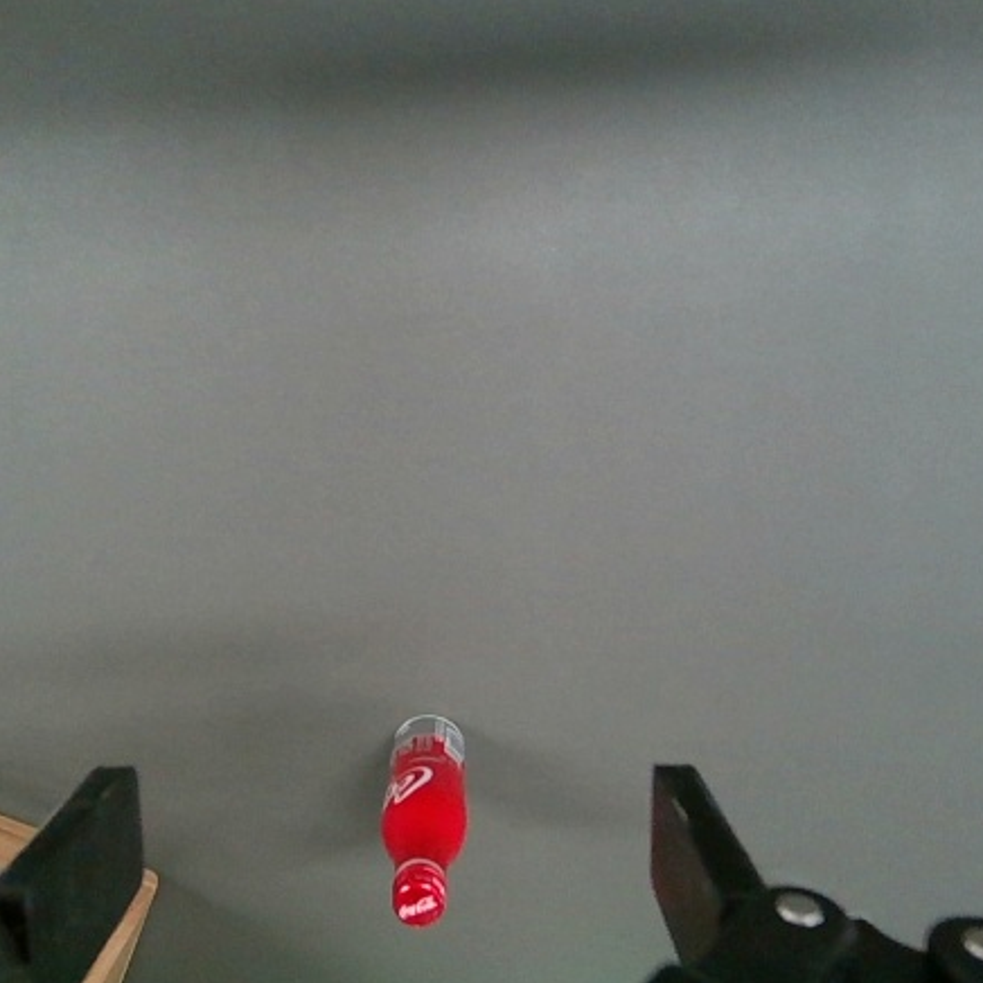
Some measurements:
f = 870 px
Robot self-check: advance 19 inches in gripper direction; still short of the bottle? no
